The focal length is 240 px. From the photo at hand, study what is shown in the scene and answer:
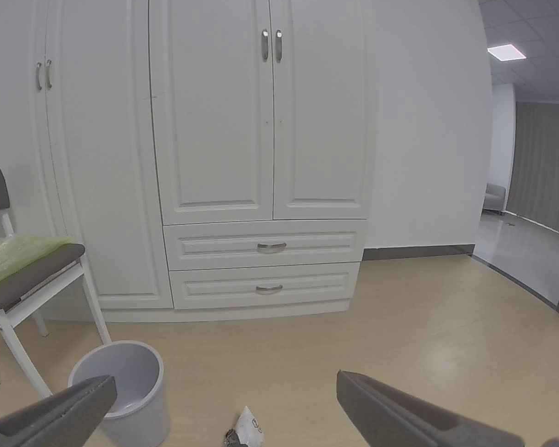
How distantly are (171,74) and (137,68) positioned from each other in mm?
119

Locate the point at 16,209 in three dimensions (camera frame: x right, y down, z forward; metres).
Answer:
(-1.018, -0.107, 0.582)

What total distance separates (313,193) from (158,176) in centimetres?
54.7

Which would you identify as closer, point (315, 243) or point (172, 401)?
point (172, 401)

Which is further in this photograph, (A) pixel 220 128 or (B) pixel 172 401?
(A) pixel 220 128

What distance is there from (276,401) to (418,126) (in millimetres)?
1791

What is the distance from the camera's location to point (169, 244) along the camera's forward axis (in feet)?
2.628

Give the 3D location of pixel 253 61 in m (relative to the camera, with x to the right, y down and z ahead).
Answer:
(-0.059, -0.534, 0.718)

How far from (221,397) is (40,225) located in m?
0.939

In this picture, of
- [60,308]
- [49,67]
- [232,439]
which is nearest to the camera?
[232,439]

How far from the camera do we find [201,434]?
1.500 ft

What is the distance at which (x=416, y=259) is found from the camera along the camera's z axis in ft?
5.942

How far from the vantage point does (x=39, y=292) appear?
391 millimetres

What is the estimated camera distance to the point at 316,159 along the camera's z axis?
0.861 metres

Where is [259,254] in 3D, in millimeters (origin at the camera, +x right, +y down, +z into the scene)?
(-72, 116, 900)

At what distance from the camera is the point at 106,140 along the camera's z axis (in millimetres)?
649

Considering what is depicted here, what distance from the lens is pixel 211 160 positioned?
0.768 m

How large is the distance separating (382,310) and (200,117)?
1.157 meters

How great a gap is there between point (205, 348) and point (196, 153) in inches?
27.72

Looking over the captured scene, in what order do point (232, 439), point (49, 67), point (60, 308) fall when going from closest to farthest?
point (232, 439) → point (49, 67) → point (60, 308)

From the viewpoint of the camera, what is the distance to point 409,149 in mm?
1572

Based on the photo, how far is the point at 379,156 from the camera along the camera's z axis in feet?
5.012
